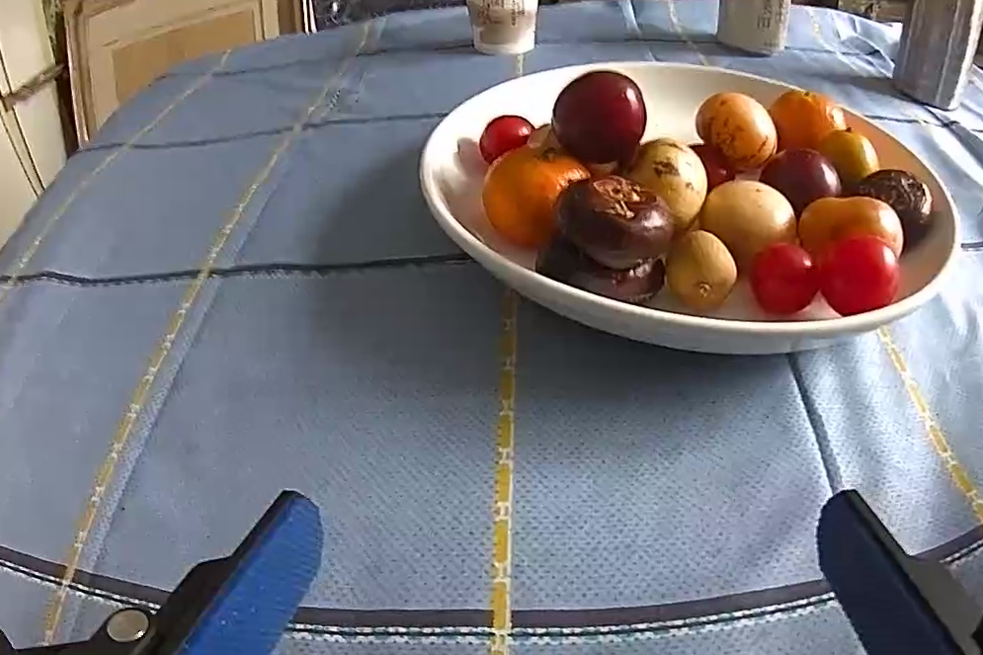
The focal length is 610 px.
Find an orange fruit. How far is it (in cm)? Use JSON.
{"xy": [525, 184], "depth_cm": 23.8}
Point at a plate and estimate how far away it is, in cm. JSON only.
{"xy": [673, 90], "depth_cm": 36.7}
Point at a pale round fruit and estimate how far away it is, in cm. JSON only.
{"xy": [733, 122], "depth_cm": 25.6}
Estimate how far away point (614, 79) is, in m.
0.24
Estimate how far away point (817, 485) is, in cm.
18.5
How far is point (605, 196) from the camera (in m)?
0.20
